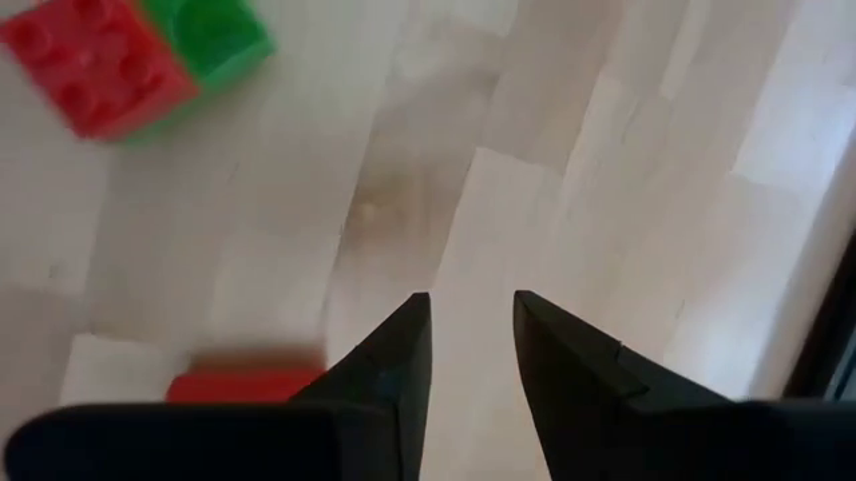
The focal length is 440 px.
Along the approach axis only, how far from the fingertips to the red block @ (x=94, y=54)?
The red block @ (x=94, y=54) is 3 cm ahead.
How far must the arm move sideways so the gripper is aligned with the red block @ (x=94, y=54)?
10 cm to the left, approximately.
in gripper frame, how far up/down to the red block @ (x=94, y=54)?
The gripper should go 6 cm up.
